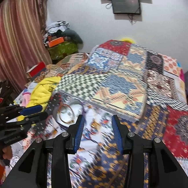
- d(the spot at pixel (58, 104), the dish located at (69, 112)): 10.0 centimetres
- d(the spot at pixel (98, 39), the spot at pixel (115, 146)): 162.2 centimetres
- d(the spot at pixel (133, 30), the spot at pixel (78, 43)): 110.2 centimetres
